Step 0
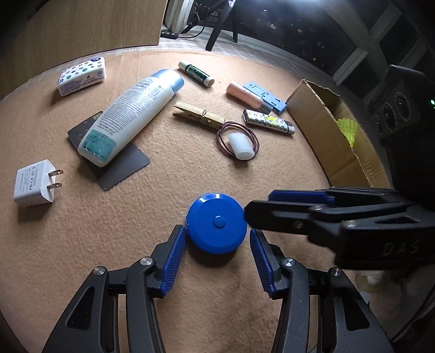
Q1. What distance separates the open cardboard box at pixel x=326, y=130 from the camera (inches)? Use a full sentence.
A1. The camera sees the open cardboard box at pixel x=326, y=130 at a depth of 8 inches.

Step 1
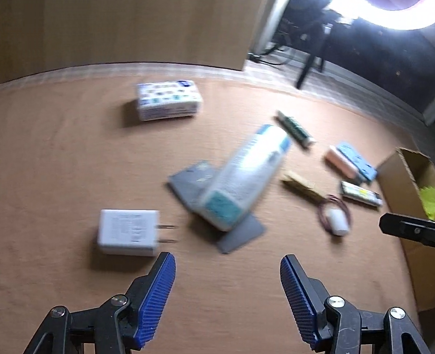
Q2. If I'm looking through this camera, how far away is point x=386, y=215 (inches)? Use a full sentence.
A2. The image puts point x=386, y=215 at a depth of 6 inches.

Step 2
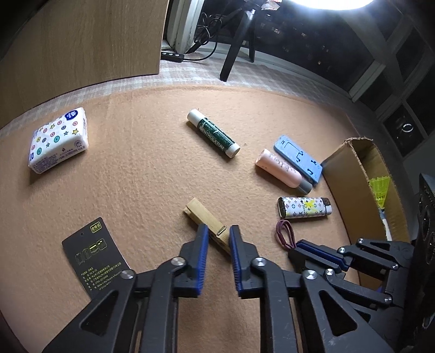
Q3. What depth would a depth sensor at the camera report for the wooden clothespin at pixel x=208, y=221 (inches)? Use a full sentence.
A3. The wooden clothespin at pixel x=208, y=221 has a depth from the camera of 5 inches.

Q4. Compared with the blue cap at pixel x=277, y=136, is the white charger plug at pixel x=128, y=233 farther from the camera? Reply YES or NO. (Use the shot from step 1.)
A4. NO

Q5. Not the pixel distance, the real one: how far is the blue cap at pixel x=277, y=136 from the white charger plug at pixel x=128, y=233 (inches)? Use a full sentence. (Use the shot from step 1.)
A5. The distance separating the blue cap at pixel x=277, y=136 and the white charger plug at pixel x=128, y=233 is roughly 7 inches.

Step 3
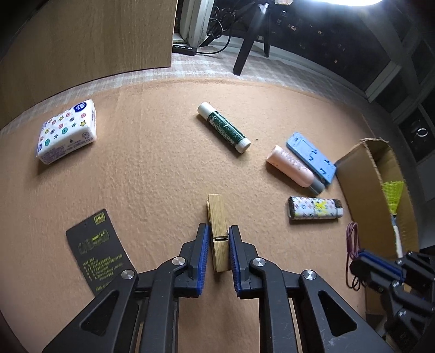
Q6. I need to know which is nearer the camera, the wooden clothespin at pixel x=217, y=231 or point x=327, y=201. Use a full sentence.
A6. Of the wooden clothespin at pixel x=217, y=231 and point x=327, y=201, the one in front from the camera's view is the wooden clothespin at pixel x=217, y=231.

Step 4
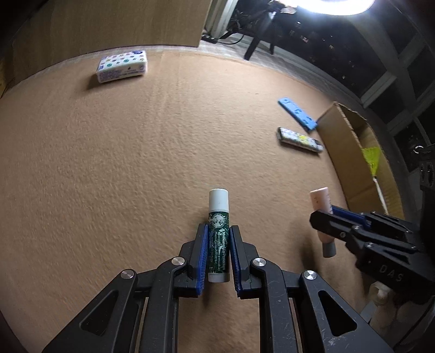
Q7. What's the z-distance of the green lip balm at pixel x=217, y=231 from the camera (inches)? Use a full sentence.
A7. Relative to the camera, the green lip balm at pixel x=217, y=231 sits at a depth of 4 inches.

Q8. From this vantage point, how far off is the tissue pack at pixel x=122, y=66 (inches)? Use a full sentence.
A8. From the viewpoint of this photo, the tissue pack at pixel x=122, y=66 is 6 inches away.

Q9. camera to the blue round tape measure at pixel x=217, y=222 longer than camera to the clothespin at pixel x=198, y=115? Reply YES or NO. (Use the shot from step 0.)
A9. NO

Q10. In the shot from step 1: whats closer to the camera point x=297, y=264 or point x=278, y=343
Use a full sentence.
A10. Looking at point x=297, y=264 and point x=278, y=343, what sits nearer the lens is point x=297, y=264.

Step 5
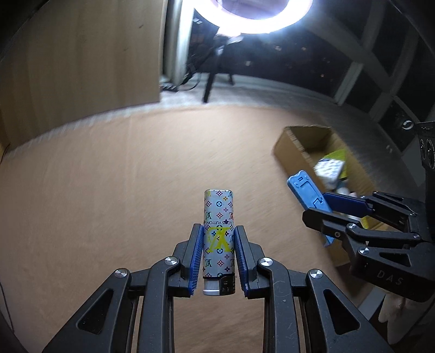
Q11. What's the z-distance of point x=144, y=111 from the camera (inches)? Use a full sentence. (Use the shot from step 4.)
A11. The range from the camera to point x=144, y=111 is 6 inches.

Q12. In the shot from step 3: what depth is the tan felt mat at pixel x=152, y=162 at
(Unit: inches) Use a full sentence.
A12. The distance from the camera to the tan felt mat at pixel x=152, y=162 is 6 inches.

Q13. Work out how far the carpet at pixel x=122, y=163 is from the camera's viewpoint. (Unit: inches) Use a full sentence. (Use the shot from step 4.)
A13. The distance from the camera to the carpet at pixel x=122, y=163 comes out to 5 inches.

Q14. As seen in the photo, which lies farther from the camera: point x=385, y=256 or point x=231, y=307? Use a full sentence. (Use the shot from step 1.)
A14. Of point x=385, y=256 and point x=231, y=307, the one sitting further away is point x=385, y=256.

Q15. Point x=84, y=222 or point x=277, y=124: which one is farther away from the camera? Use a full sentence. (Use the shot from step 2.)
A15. Checking point x=84, y=222 against point x=277, y=124, the farther from the camera turns out to be point x=277, y=124.

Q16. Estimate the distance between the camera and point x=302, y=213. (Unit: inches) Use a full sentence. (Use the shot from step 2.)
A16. Measured from the camera, point x=302, y=213 is 6 inches away.

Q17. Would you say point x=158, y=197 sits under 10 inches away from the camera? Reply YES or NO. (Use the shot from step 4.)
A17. YES

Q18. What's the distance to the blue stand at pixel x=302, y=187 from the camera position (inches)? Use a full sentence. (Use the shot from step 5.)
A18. The z-distance from the camera to the blue stand at pixel x=302, y=187 is 5 inches.

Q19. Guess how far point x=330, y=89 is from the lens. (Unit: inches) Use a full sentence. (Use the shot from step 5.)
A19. Measured from the camera, point x=330, y=89 is 24 inches away.

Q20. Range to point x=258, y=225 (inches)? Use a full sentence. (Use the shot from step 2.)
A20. In camera coordinates, point x=258, y=225 has a depth of 6 inches.

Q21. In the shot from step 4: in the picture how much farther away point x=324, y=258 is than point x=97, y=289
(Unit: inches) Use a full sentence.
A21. Depth-wise, point x=324, y=258 exceeds point x=97, y=289 by 3 inches.

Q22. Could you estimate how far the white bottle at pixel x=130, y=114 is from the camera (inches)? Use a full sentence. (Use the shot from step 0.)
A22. The white bottle at pixel x=130, y=114 lies at roughly 5 inches from the camera.

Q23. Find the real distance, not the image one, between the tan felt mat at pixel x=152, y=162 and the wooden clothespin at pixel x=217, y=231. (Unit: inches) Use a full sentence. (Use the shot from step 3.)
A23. The tan felt mat at pixel x=152, y=162 and the wooden clothespin at pixel x=217, y=231 sit about 3 inches from each other.

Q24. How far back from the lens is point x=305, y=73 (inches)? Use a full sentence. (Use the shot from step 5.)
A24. The distance between the lens and point x=305, y=73 is 21 inches.

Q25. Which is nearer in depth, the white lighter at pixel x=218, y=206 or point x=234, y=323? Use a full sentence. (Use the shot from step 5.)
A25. Weighing the white lighter at pixel x=218, y=206 against point x=234, y=323 for camera distance, the nearer is the white lighter at pixel x=218, y=206.

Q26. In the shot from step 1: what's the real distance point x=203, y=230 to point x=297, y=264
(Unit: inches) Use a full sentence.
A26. Point x=203, y=230 and point x=297, y=264 sit about 4 inches from each other.

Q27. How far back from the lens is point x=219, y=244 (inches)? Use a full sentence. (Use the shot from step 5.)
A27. Point x=219, y=244 lies at roughly 4 inches from the camera.

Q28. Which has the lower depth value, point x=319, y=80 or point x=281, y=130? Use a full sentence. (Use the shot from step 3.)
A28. Point x=319, y=80 and point x=281, y=130 differ in depth, and the closer of them is point x=281, y=130.

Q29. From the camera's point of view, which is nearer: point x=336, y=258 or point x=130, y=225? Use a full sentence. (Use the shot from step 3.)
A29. Between point x=130, y=225 and point x=336, y=258, the nearer to the camera turns out to be point x=130, y=225.

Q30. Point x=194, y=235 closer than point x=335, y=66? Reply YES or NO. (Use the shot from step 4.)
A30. YES

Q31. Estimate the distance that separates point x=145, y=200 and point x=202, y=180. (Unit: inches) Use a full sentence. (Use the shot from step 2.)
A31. The 3D distance between point x=145, y=200 and point x=202, y=180 comes to 2 inches.

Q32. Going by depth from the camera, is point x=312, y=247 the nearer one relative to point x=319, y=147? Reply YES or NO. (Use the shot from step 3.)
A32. YES

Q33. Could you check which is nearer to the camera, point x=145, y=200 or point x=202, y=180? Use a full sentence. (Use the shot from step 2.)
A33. Weighing point x=145, y=200 against point x=202, y=180 for camera distance, the nearer is point x=145, y=200.

